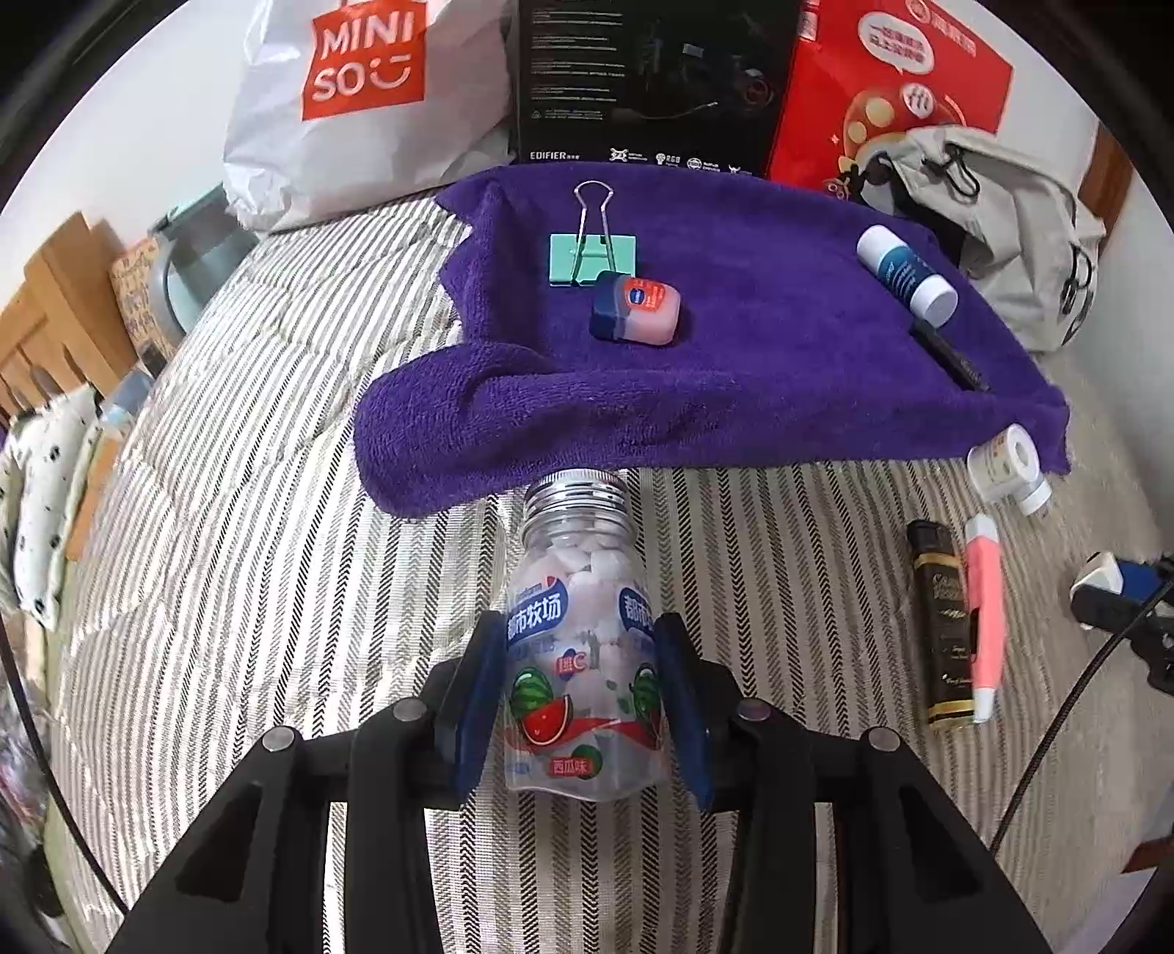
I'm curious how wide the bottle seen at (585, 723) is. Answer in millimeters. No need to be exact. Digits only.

32

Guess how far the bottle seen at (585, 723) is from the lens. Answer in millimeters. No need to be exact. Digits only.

81

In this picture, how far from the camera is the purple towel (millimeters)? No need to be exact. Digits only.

182

